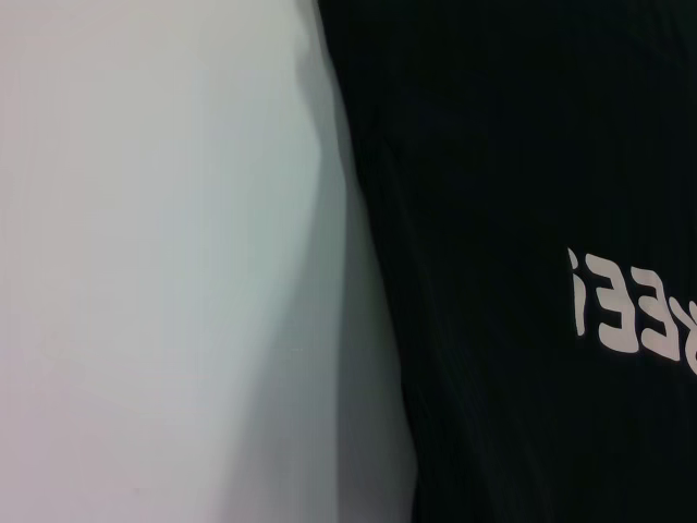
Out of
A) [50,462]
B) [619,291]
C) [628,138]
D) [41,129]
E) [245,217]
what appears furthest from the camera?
[628,138]

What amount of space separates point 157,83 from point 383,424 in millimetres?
147

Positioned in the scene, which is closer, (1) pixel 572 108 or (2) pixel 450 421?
(2) pixel 450 421

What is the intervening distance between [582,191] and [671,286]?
8.4cm

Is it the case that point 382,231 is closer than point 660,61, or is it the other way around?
point 382,231

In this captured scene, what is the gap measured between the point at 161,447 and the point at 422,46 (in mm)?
233

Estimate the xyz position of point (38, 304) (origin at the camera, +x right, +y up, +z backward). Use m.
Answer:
(-0.084, -0.011, -0.185)

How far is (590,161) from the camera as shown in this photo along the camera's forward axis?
1.311 ft

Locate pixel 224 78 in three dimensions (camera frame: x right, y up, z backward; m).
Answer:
(-0.045, 0.072, -0.258)

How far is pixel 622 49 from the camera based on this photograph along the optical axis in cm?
48.5

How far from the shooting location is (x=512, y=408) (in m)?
0.275

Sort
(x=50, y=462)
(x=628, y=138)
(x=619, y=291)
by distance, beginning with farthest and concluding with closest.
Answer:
(x=628, y=138), (x=619, y=291), (x=50, y=462)

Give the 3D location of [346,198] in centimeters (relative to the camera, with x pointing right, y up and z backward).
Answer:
(0.2, 2.8, -27.2)

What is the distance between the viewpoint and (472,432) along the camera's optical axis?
0.248m

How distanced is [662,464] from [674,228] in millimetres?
170

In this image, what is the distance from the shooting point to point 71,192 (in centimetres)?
20.3

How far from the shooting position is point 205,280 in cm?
21.9

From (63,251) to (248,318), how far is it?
0.201 ft

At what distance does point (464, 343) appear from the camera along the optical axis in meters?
0.270

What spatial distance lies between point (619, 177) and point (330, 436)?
0.281 metres

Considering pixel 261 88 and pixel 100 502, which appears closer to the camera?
pixel 100 502

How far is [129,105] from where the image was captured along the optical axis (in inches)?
8.96

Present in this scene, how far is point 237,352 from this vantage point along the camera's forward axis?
21.6cm
